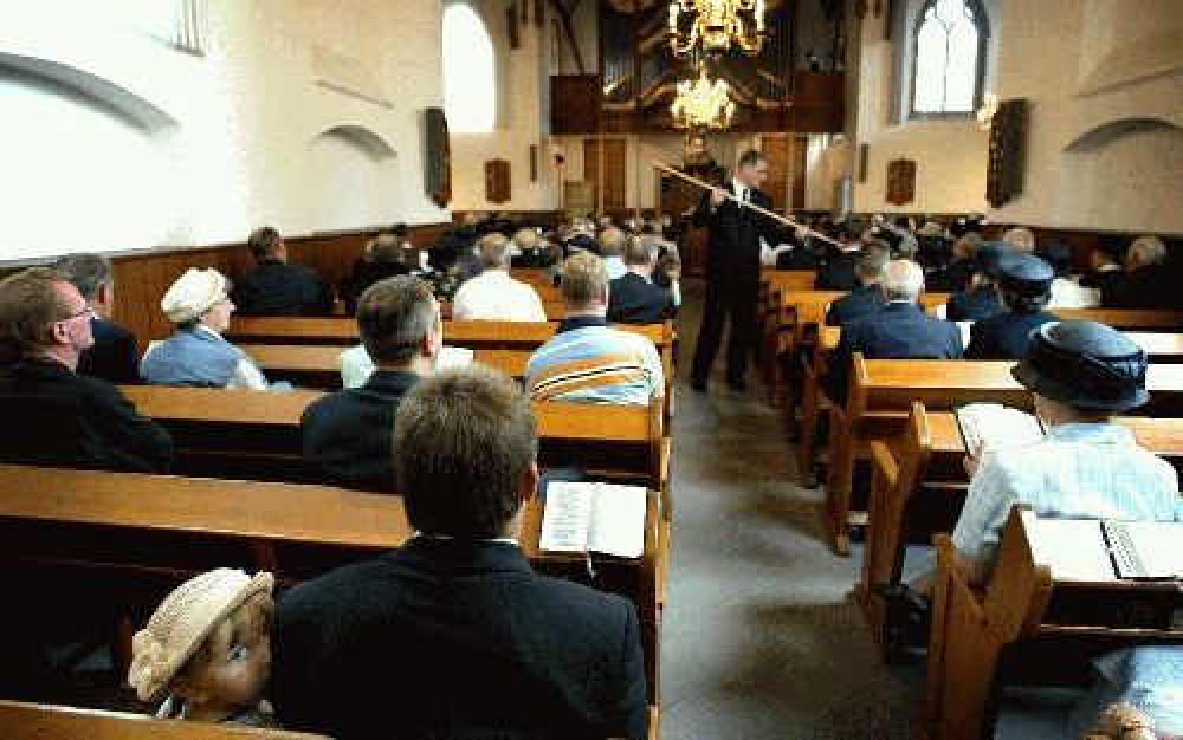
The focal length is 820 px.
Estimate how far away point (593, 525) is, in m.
1.689
